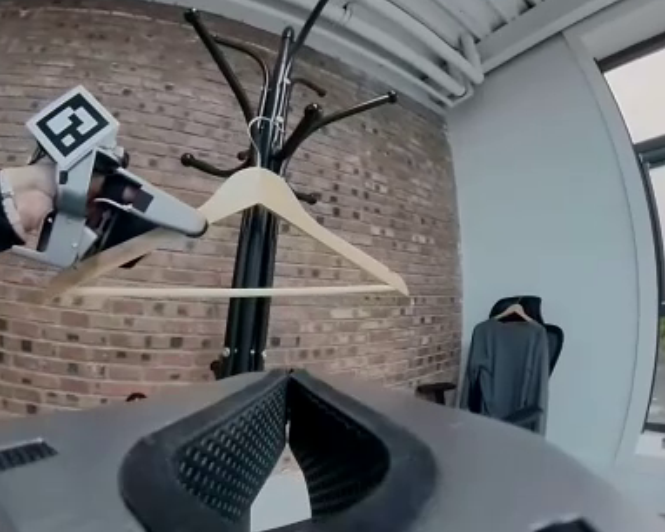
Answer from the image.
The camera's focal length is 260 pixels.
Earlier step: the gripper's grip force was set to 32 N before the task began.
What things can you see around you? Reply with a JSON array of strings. ["wooden clothes hanger", "black coat stand", "gripper with a black and white square marker", "person's hand", "brick wall", "office chair", "dark garment on a hanger", "window", "ceiling pipes"]
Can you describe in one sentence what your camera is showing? A wooden clothes hanger is in front of a black coat stand, with another gripper at its left side, a brick wall behind, and a dark garment on a chair in the background.
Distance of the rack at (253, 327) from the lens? Roughly 31.5 cm
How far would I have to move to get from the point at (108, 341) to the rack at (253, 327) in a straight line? Roughly 77.8 cm
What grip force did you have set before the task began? 32 N
